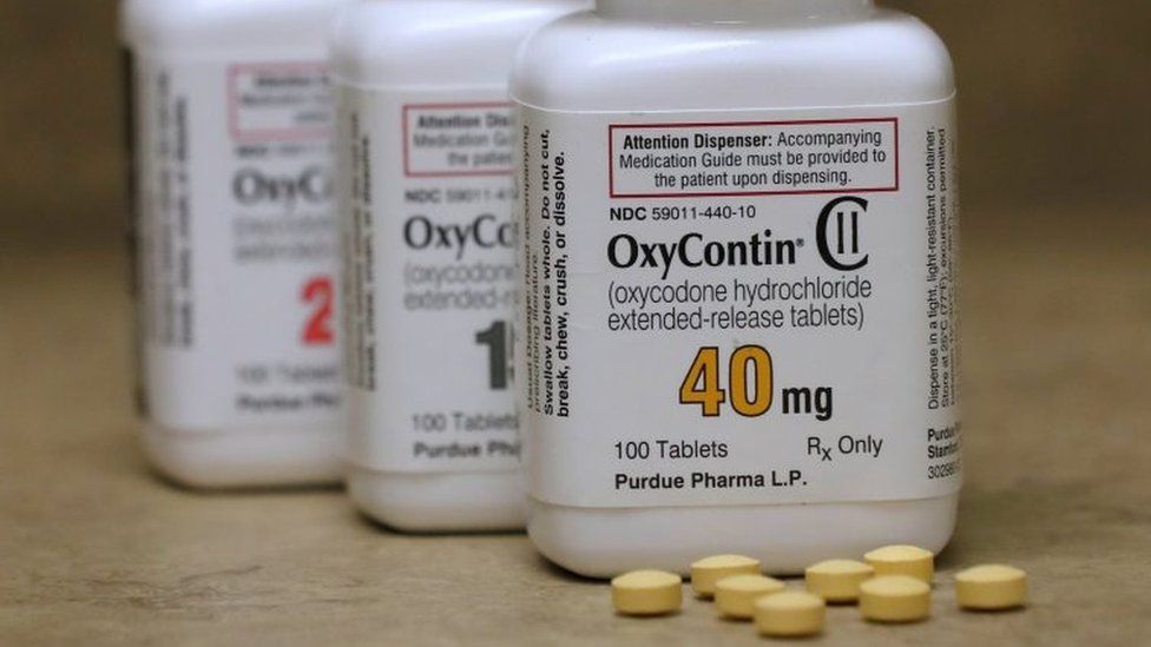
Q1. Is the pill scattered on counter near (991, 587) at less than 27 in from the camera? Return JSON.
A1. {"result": true}

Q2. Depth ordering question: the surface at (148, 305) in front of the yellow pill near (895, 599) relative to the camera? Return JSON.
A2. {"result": false}

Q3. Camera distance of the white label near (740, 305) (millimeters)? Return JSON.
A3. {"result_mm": 392}

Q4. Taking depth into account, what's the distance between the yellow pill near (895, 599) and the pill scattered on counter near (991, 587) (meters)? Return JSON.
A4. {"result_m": 0.011}

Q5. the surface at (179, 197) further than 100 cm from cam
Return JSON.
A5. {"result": false}

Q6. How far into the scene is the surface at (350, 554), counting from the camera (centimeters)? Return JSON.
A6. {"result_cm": 41.8}

